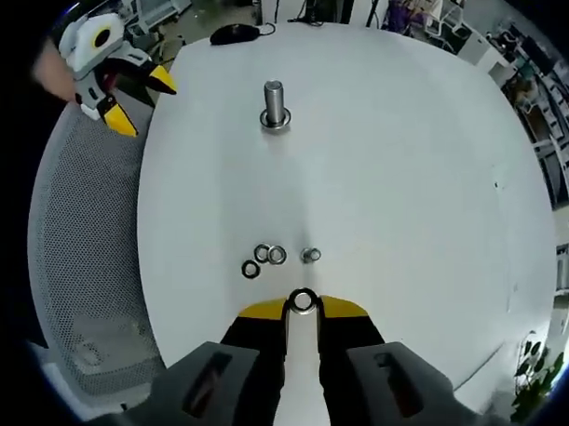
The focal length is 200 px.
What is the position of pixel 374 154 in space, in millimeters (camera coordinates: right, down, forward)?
(111, -72, 217)

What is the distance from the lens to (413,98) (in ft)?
0.801

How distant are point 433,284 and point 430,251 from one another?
42 mm

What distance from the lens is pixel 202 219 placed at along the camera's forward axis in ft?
0.671

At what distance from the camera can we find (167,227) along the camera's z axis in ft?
0.669

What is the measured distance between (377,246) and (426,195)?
0.100 metres

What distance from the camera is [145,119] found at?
249 millimetres

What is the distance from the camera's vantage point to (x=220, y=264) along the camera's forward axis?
19.3 cm

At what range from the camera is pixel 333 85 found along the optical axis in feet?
0.810

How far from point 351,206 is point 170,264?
213 millimetres

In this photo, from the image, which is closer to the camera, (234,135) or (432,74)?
(234,135)

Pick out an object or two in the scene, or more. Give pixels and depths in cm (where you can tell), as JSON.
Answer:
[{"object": "spares", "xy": [264, 259], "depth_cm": 19.2}, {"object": "stud", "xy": [273, 106], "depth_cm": 18.5}, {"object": "washer", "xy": [302, 301]}]

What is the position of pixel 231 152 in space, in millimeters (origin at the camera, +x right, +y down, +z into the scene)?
(-64, -73, 222)

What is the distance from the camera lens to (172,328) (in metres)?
0.176

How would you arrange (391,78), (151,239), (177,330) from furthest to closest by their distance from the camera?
(391,78), (151,239), (177,330)

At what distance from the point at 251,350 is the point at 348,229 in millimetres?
163

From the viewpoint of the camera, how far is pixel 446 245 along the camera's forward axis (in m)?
0.188

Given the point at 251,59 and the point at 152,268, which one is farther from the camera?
the point at 251,59
